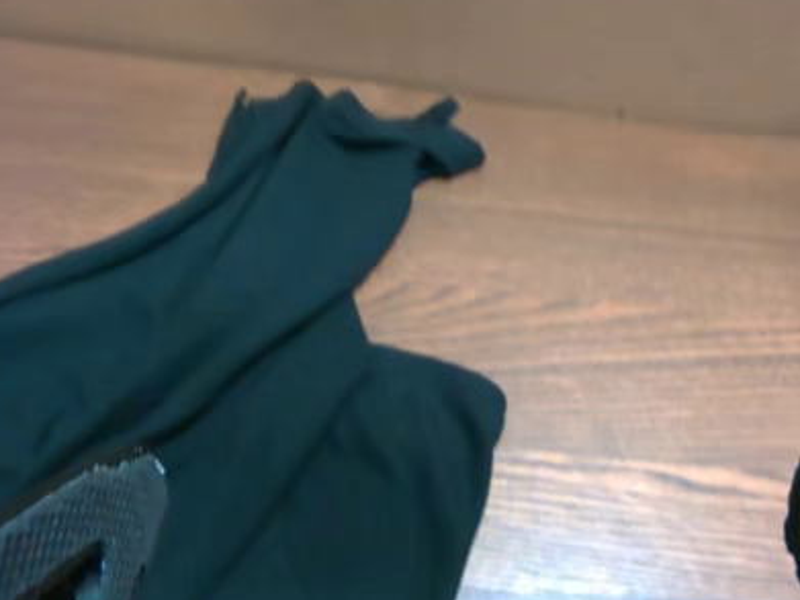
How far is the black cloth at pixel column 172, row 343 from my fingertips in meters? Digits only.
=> 0.315
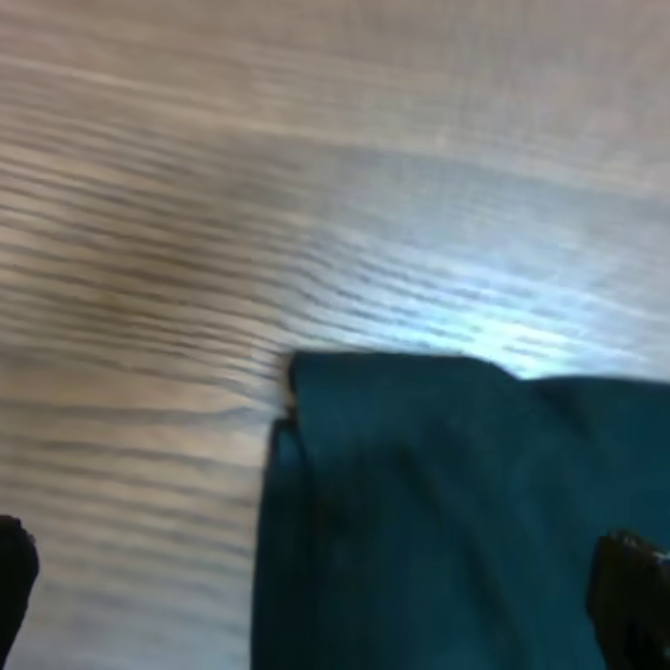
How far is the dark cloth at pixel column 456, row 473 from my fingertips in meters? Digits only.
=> 0.092
